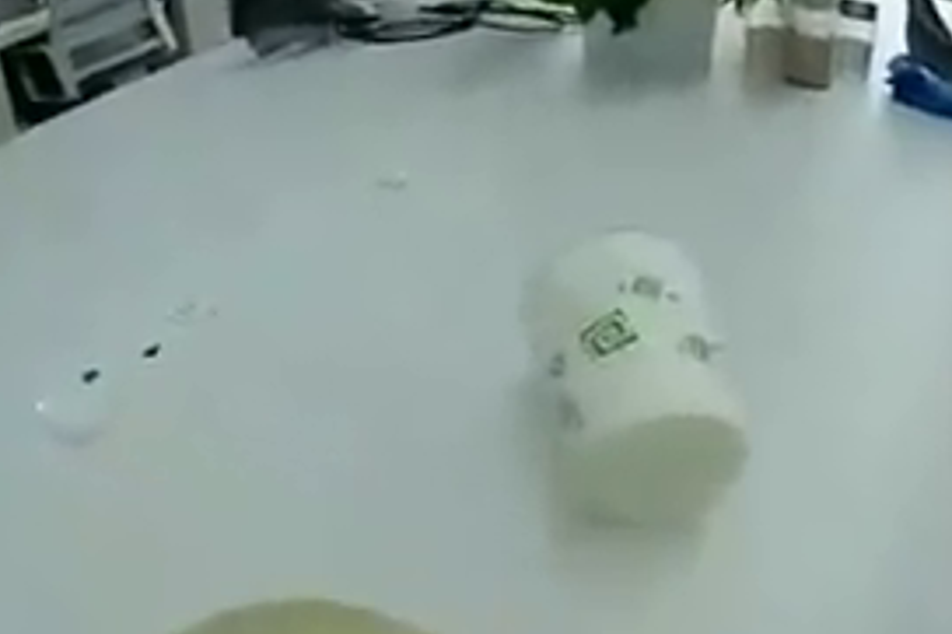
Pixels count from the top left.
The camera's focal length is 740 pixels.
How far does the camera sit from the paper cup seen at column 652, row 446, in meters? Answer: 0.215 m.
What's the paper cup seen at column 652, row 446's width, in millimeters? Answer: That'd be about 51 mm.
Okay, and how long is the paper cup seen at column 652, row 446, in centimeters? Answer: 9.8 cm or so.
